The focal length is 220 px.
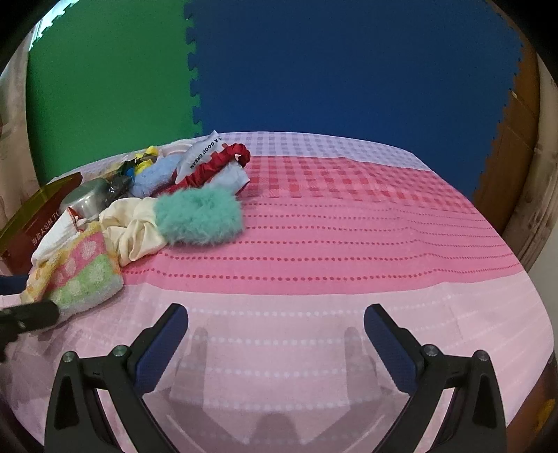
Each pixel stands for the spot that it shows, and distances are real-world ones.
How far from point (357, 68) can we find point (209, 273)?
540mm

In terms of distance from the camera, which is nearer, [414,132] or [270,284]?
[270,284]

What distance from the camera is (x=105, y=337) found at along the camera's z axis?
0.107 meters

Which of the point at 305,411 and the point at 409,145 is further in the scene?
the point at 409,145

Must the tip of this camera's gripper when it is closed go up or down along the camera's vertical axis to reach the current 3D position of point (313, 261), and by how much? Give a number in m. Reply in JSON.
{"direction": "up", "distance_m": 0.020}

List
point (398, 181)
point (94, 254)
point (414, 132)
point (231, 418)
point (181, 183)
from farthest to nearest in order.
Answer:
point (414, 132)
point (398, 181)
point (181, 183)
point (94, 254)
point (231, 418)

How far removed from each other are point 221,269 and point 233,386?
0.089m

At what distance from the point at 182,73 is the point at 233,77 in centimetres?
13.1

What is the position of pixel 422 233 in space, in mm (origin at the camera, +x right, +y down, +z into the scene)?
(161, -8, 194)

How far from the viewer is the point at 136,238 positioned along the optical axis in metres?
0.157

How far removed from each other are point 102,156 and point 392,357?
775 mm

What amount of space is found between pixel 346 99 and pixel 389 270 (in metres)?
0.452

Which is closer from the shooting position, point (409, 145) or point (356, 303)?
point (356, 303)

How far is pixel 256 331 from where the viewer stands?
12.3 centimetres

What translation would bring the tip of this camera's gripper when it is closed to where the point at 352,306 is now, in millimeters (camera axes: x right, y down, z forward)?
(52, 8, 5)

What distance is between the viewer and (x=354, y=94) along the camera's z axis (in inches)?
15.92

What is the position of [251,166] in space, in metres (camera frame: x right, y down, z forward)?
(-0.036, -0.117, 0.324)

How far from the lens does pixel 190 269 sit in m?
0.160

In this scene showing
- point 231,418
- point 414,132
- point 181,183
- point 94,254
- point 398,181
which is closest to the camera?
point 231,418

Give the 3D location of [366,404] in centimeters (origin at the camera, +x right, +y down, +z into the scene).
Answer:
(4.9, 8.9, 8.3)

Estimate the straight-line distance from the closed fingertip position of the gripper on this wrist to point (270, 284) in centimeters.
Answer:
2.2

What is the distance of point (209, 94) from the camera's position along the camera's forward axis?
1.352 feet

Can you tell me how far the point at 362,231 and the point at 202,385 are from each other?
0.603ft

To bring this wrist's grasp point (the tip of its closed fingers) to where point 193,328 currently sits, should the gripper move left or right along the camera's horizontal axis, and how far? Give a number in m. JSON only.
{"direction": "left", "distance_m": 0.053}

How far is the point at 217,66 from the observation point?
1.196 feet

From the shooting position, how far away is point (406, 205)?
242 mm

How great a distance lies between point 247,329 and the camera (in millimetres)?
123
